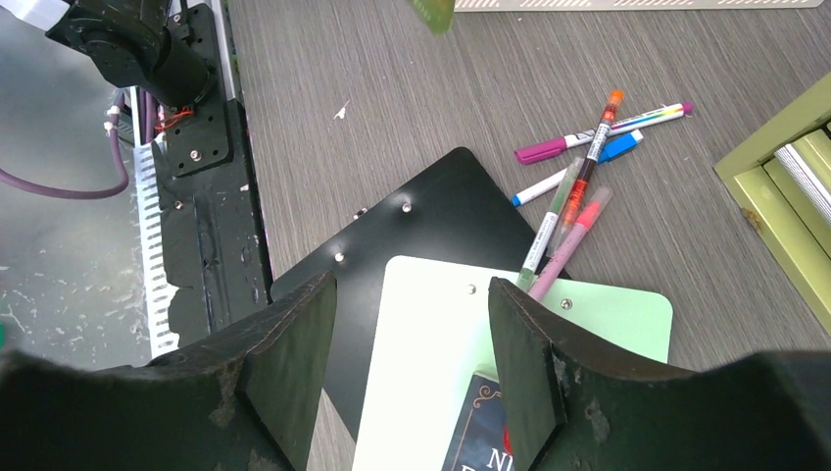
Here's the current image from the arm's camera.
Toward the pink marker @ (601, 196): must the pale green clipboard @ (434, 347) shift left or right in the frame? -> right
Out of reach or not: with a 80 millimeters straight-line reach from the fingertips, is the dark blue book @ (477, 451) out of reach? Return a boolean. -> true
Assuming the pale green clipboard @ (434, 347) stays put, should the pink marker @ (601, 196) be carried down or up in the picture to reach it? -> down
